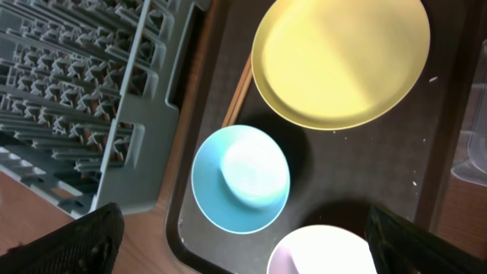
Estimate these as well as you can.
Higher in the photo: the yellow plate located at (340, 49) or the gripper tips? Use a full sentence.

In the photo, the yellow plate located at (340, 49) appears higher than the gripper tips.

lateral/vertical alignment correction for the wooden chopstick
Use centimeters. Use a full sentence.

The lateral and vertical move bringing the gripper in line with the wooden chopstick is 0.5 centimeters right and 0.4 centimeters up.

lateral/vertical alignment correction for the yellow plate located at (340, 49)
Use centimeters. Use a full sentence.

The lateral and vertical move bringing the gripper in line with the yellow plate is 11.3 centimeters right and 4.5 centimeters up.

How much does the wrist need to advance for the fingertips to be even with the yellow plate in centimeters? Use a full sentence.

To be level with the yellow plate, the gripper must still advance 22.9 centimeters.

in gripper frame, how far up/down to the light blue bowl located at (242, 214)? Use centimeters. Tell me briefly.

Shift 14.3 centimeters down.

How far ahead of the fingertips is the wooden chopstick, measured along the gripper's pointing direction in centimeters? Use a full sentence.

The approach depth from the fingertips to the wooden chopstick is about 25.6 centimeters.

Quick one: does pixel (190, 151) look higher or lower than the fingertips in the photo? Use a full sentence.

In the photo, pixel (190, 151) appears higher than the fingertips.

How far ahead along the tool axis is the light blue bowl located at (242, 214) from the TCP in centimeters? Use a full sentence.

Along where the gripper points, the separation between its tips and the light blue bowl is 16.6 centimeters.

